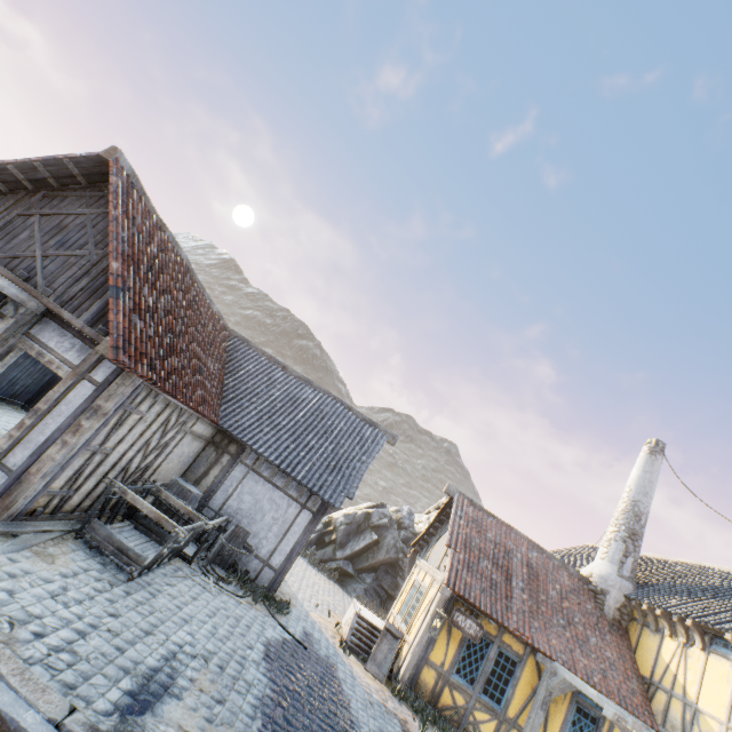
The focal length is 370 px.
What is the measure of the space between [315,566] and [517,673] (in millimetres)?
10096

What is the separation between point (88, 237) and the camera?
7016mm

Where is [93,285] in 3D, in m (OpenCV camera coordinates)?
(-5.00, -1.48, 6.71)

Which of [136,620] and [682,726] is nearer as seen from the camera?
[136,620]

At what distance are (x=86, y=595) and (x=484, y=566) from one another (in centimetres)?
1046

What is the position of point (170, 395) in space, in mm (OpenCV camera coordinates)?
(-4029, 603, 7562)

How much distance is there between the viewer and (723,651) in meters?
9.46

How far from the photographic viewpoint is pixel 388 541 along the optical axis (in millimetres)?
19344

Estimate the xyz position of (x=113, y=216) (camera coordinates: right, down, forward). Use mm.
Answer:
(-4452, -2635, 6461)

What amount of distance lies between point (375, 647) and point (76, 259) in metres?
12.2

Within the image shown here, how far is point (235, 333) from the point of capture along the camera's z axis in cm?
1419

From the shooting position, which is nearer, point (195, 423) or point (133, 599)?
point (133, 599)

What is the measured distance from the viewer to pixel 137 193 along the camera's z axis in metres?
7.61

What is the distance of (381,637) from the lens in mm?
10992

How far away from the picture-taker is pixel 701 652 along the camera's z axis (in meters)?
9.89

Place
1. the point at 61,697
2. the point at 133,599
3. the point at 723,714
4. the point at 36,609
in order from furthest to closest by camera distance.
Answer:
1. the point at 723,714
2. the point at 133,599
3. the point at 36,609
4. the point at 61,697

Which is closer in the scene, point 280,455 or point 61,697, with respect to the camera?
point 61,697

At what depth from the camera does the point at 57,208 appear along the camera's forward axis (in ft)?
23.6

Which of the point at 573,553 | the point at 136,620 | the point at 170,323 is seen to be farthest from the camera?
the point at 573,553

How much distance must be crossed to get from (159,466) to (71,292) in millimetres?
4613

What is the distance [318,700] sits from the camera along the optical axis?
6914 millimetres

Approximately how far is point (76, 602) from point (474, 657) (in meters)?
10.0

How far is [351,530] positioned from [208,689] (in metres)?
15.3
